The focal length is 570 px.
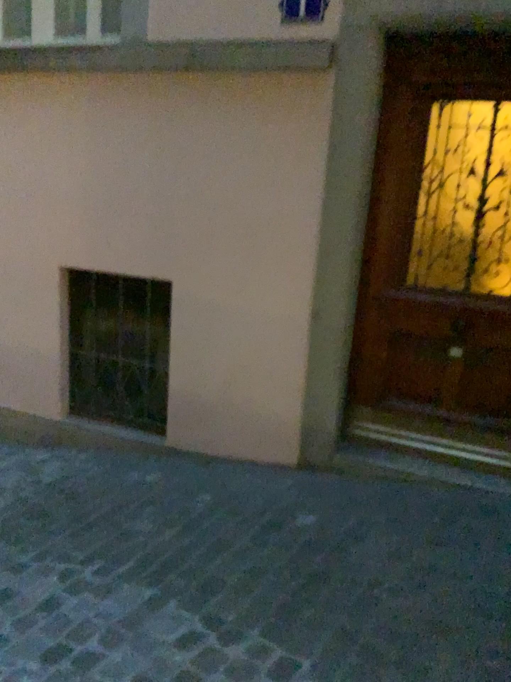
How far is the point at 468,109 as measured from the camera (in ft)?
8.69

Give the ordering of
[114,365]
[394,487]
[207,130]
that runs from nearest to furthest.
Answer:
[394,487], [207,130], [114,365]

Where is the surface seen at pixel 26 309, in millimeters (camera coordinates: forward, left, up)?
(3551, 1413, 152)

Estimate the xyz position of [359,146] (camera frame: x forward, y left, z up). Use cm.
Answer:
(266, -49, 87)

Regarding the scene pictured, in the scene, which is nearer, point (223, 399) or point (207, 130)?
point (207, 130)

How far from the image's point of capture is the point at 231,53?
9.00ft

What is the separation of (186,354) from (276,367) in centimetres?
53

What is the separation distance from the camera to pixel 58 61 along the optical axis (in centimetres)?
308

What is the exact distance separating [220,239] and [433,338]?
119cm

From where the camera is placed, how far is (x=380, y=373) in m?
3.00

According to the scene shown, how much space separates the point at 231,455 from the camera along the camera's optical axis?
10.4ft

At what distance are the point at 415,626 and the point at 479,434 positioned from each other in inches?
51.6

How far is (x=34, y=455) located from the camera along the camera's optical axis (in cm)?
335

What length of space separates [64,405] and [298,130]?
86.0 inches

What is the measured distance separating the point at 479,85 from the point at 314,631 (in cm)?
235

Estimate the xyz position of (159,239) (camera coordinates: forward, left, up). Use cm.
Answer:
(309, 51, 51)

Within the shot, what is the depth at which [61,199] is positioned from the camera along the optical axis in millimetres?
3283

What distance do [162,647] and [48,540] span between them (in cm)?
86

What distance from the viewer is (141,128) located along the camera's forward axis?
119 inches

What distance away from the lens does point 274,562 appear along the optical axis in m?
2.17

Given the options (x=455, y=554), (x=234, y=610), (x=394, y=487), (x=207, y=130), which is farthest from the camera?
(x=207, y=130)

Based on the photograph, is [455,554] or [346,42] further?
[346,42]

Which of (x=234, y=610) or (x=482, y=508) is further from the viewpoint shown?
(x=482, y=508)
